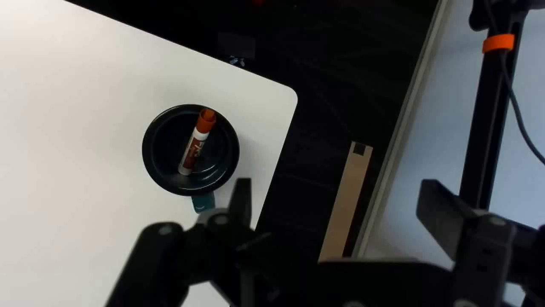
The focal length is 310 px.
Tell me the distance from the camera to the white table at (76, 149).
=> 40.4 cm
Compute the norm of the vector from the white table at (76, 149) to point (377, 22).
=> 120.0 cm
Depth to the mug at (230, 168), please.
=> 35.4 cm
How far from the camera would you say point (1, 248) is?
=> 39.7 cm
